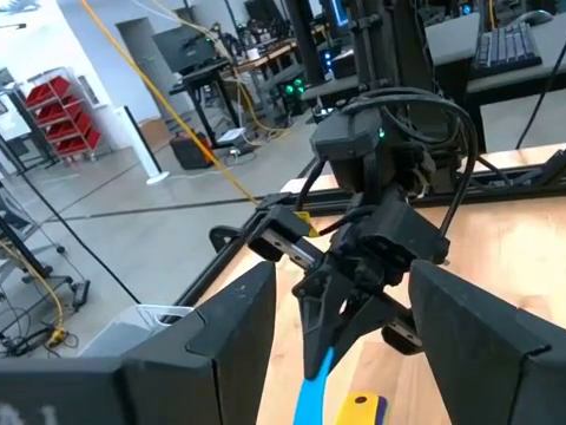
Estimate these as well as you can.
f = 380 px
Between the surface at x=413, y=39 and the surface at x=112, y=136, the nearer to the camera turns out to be the surface at x=413, y=39.
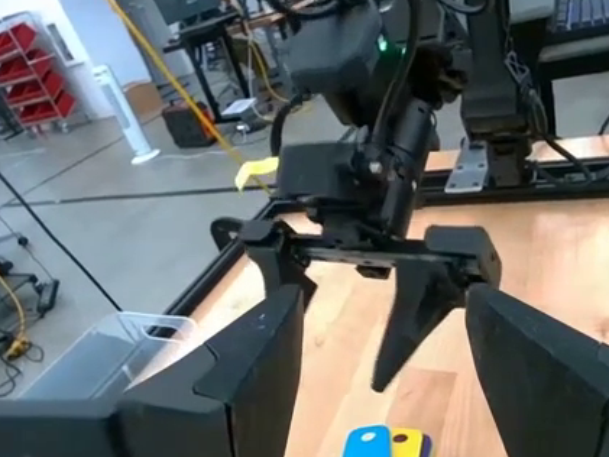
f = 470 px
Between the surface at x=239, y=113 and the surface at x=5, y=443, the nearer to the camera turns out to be the surface at x=5, y=443.
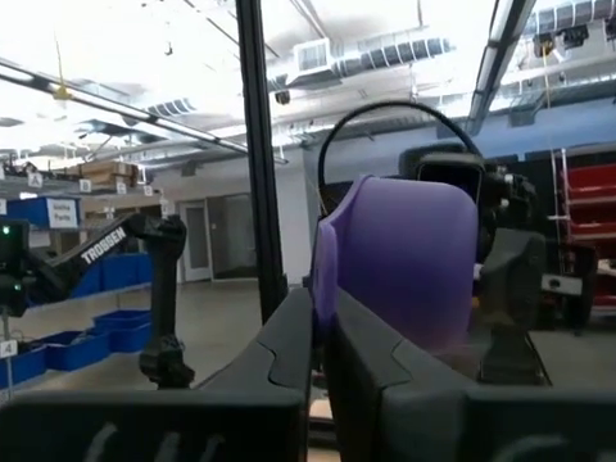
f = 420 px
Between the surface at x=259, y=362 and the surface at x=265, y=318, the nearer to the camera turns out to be the surface at x=259, y=362.
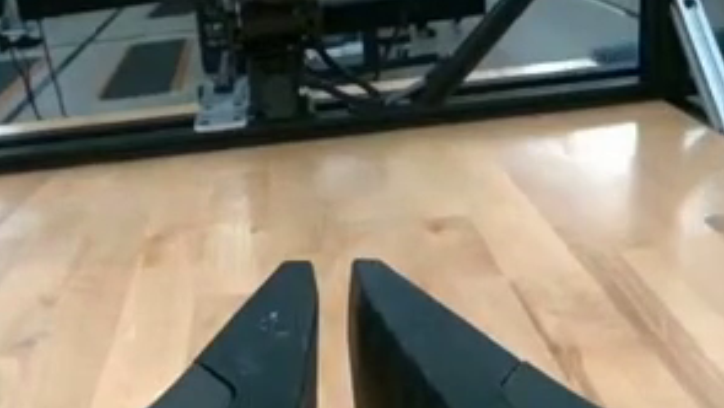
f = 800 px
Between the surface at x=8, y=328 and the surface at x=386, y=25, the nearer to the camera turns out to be the surface at x=8, y=328.
